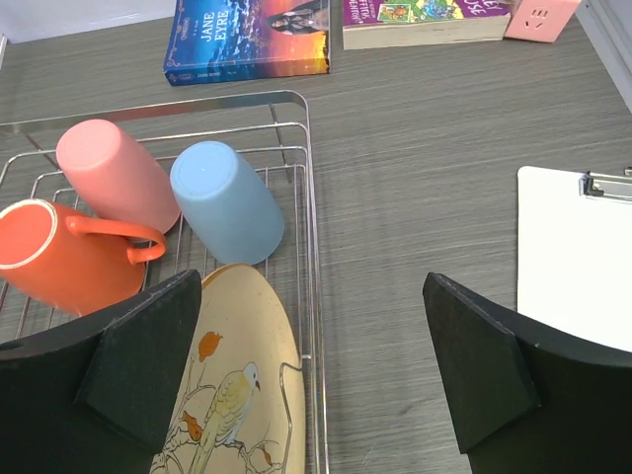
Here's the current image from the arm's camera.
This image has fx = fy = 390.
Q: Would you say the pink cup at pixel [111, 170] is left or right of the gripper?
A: Left.
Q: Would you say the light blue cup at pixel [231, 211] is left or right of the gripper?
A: Left.
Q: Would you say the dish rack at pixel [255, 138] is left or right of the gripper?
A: Left.
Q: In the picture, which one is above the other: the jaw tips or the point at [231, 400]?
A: The jaw tips.
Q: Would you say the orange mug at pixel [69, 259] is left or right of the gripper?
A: Left.
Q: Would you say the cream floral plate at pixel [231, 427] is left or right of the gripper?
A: Left.
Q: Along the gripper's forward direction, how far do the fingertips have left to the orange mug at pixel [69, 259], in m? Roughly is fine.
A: 0.08 m.
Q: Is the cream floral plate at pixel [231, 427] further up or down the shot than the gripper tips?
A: Down.
